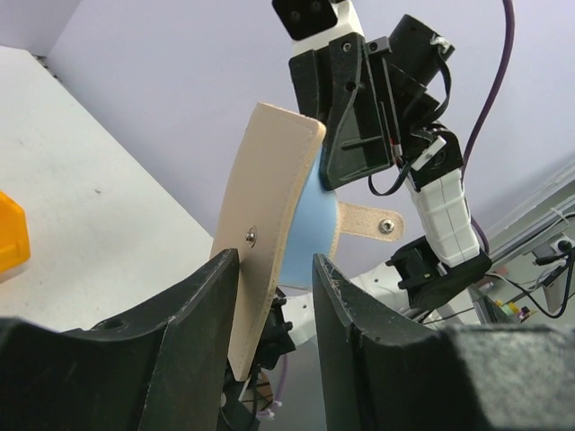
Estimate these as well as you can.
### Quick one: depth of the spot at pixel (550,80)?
The spot at pixel (550,80) has a depth from the camera of 71.6 centimeters.

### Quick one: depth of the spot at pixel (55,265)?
The spot at pixel (55,265) has a depth from the camera of 49.6 centimeters.

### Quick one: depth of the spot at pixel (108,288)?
The spot at pixel (108,288) has a depth from the camera of 53.8 centimeters.

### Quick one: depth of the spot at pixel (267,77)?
The spot at pixel (267,77) has a depth from the camera of 77.3 centimeters.

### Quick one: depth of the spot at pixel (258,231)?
The spot at pixel (258,231) has a depth from the camera of 15.8 centimeters.

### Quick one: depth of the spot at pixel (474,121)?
The spot at pixel (474,121) has a depth from the camera of 74.7 centimeters.

